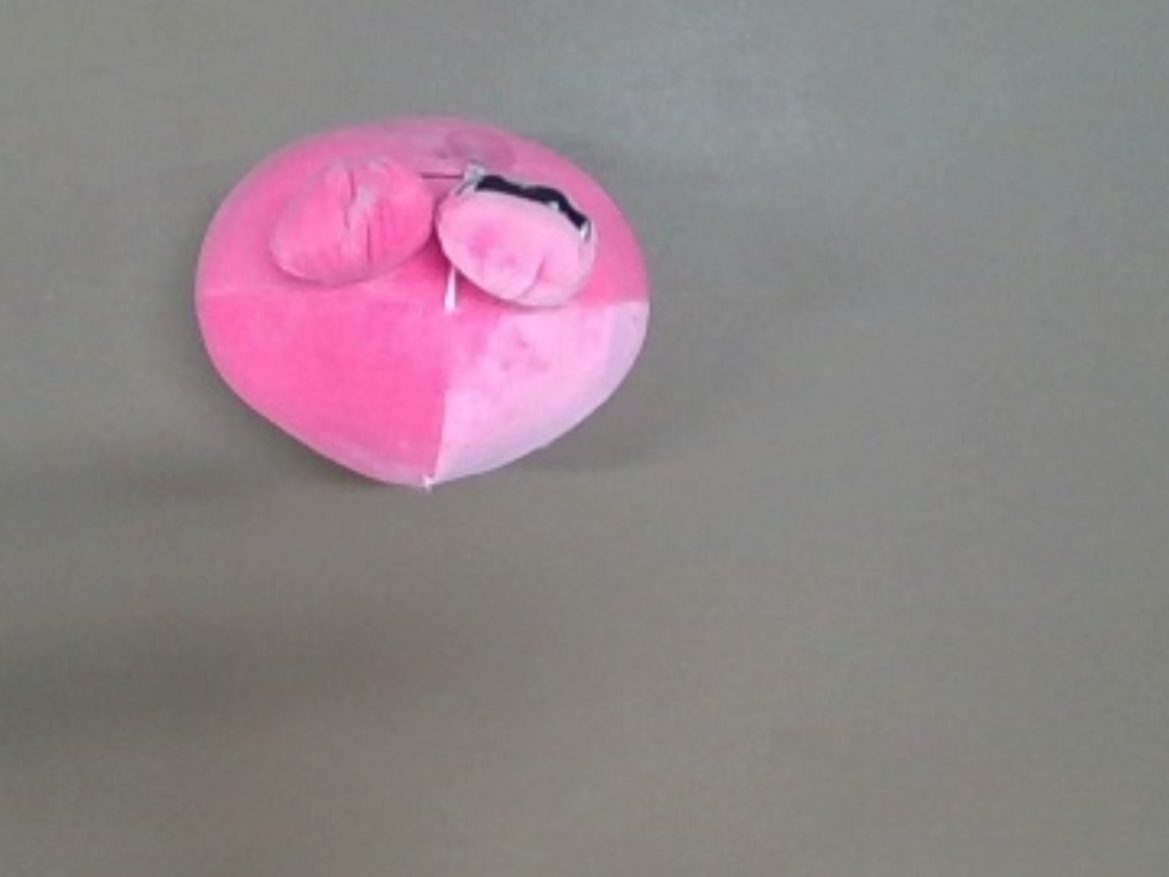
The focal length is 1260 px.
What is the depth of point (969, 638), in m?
0.628
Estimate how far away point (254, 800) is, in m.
0.649
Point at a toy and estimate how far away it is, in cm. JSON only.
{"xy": [430, 300], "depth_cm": 44.5}
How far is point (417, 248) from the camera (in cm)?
43.6
